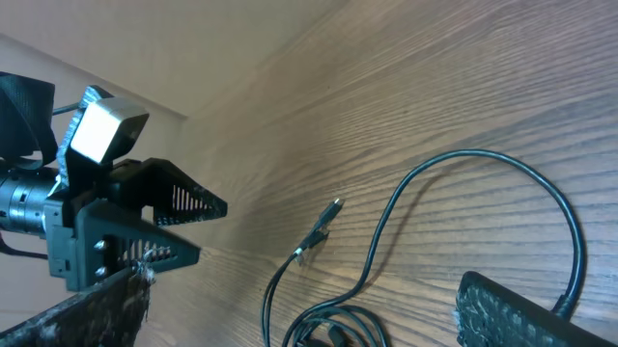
Please determine whether the surface at (599, 104) is closer to the camera than the surface at (525, 46).
Answer: yep
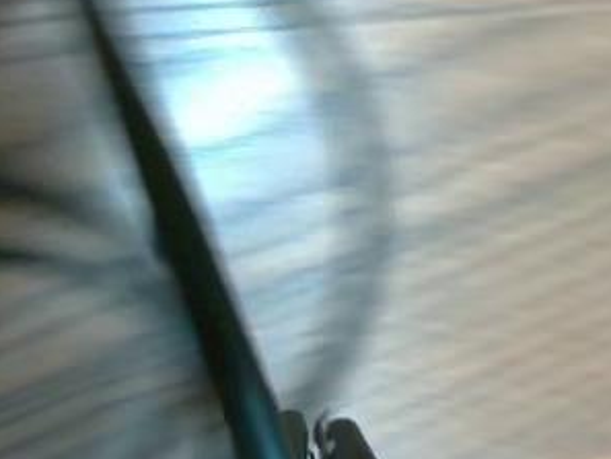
Please determine whether the surface at (46, 398) is closer to the camera than the surface at (535, 3).
Answer: yep
